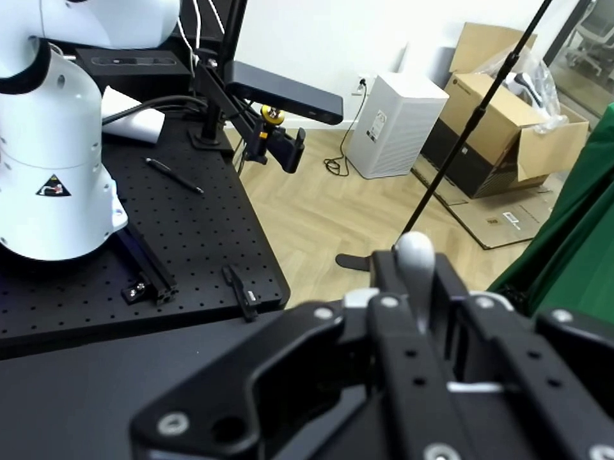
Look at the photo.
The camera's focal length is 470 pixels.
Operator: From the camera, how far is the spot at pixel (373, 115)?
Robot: about 7.7 feet
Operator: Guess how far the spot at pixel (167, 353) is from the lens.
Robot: about 2.0 feet
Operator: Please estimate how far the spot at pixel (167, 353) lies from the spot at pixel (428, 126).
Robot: about 6.9 feet
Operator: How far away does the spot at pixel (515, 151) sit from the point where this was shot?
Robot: about 7.9 feet
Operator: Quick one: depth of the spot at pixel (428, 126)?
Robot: about 7.9 feet
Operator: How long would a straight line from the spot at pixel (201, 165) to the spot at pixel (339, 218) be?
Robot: about 4.2 feet
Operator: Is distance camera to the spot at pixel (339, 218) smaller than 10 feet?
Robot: yes
